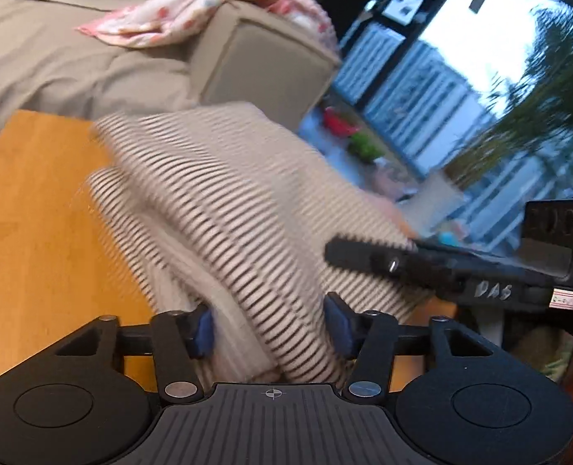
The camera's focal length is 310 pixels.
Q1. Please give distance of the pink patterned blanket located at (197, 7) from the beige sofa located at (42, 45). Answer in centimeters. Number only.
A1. 33

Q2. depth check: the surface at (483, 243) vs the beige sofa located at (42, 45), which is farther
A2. surface at (483, 243)

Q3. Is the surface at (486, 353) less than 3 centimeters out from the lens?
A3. No.

